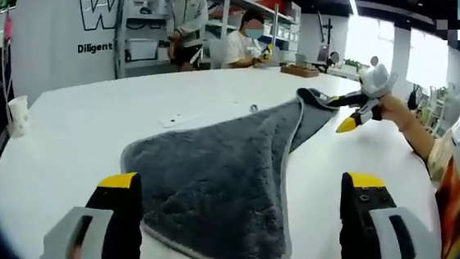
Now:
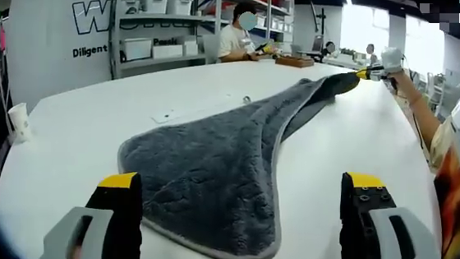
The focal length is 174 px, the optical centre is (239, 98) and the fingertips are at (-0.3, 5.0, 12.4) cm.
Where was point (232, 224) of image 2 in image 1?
[242, 237]
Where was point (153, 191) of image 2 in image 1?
[159, 201]
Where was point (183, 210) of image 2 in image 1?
[191, 222]
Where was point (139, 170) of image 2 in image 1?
[142, 175]
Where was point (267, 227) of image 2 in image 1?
[277, 239]
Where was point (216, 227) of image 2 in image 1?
[225, 240]
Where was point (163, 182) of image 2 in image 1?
[170, 192]
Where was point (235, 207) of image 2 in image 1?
[246, 220]
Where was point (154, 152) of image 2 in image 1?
[159, 158]
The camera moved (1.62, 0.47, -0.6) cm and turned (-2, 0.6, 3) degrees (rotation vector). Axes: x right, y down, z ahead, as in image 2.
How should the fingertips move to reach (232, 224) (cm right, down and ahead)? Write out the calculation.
Same point in image 1: (242, 237)
Lens distortion: too large to triangulate
Depth: about 14.4 cm
Right of the camera: about -0.7 cm
Down from the camera: about 12.9 cm
From the fingertips = (right, down, depth) - fingertips = (-0.7, 12.9, 14.4) - (-0.3, 5.0, 12.4) = (-0.4, 7.9, 2.0) cm
Would closing now pinch that exact spot? no
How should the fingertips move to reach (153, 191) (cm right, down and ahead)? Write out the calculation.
Same point in image 1: (159, 201)
Lens distortion: too large to triangulate
Depth: about 16.9 cm
Right of the camera: about -10.3 cm
Down from the camera: about 11.2 cm
From the fingertips = (right, down, depth) - fingertips = (-10.3, 11.2, 16.9) - (-0.3, 5.0, 12.4) = (-10.0, 6.2, 4.5) cm
Would closing now pinch that exact spot? no
